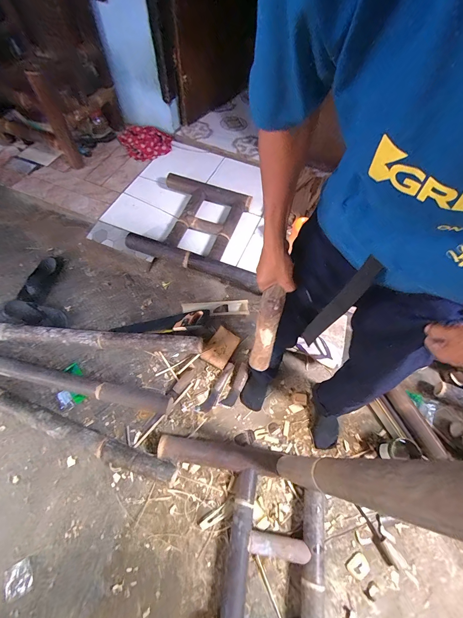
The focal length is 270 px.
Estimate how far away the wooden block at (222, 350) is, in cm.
120.9
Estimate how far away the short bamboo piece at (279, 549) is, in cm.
88.2
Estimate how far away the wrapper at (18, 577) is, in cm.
82.9
